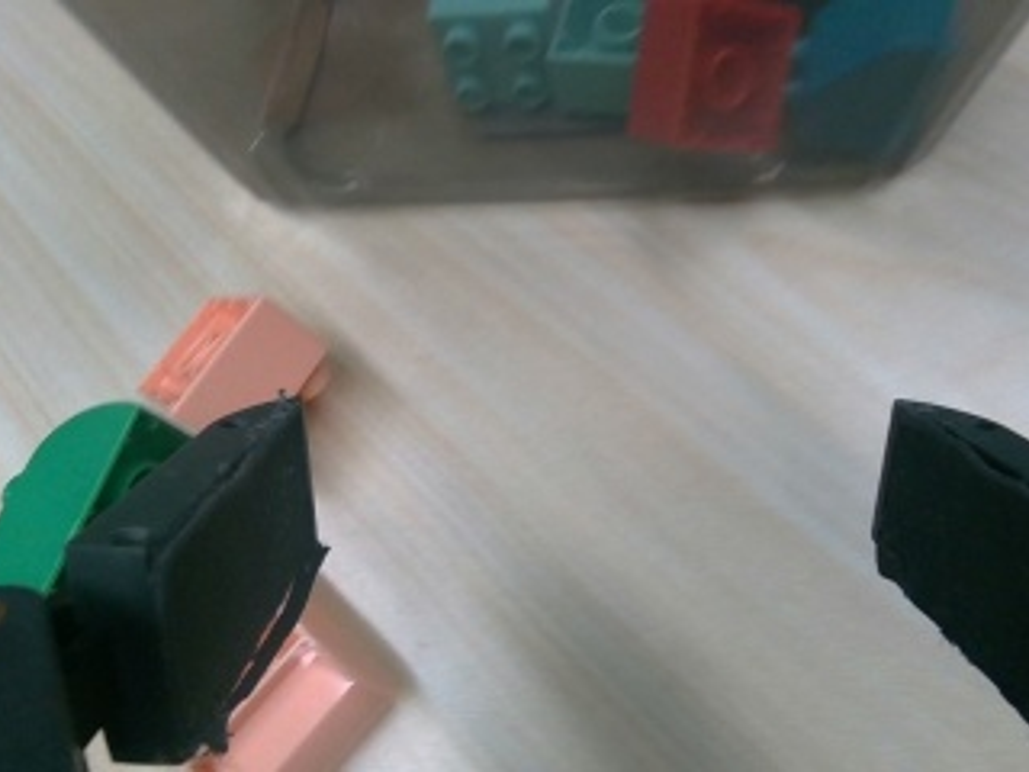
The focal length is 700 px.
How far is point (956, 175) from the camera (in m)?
0.182
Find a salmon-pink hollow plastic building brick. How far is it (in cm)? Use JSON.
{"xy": [245, 355], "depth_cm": 15.0}
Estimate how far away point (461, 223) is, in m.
0.197
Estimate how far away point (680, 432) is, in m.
0.164
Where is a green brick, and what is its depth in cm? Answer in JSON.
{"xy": [593, 56], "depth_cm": 14.6}
